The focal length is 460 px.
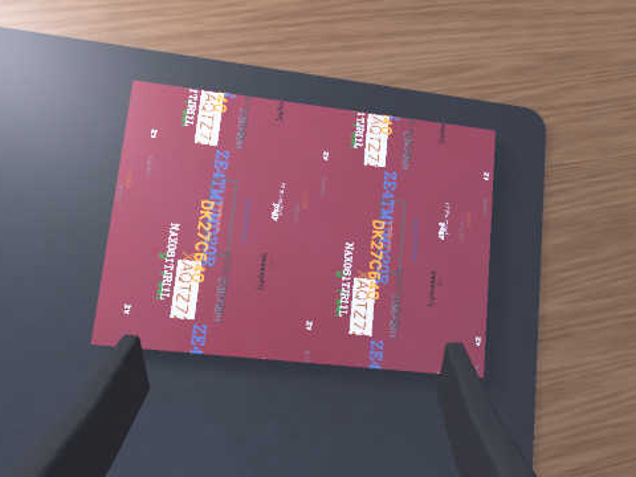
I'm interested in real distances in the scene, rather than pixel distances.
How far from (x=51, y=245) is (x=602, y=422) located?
31.0 centimetres

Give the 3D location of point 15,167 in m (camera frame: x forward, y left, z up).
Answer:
(0.235, 0.155, 0.036)

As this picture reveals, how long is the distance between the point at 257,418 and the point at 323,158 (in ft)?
0.454

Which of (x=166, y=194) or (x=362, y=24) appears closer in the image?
(x=166, y=194)

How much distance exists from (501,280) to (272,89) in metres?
0.166

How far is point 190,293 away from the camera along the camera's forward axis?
0.227m

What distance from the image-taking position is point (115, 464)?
0.733ft

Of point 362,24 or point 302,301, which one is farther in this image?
point 362,24

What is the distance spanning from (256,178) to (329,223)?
0.045 m

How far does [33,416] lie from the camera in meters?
0.222

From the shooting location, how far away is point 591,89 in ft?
0.914

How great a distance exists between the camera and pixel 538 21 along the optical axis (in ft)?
0.920

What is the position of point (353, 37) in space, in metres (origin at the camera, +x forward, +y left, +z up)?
(0.266, -0.020, 0.117)

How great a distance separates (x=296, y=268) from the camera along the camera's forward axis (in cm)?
23.4

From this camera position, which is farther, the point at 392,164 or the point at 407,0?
the point at 407,0

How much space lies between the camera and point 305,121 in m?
0.244

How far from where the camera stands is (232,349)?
0.226 m
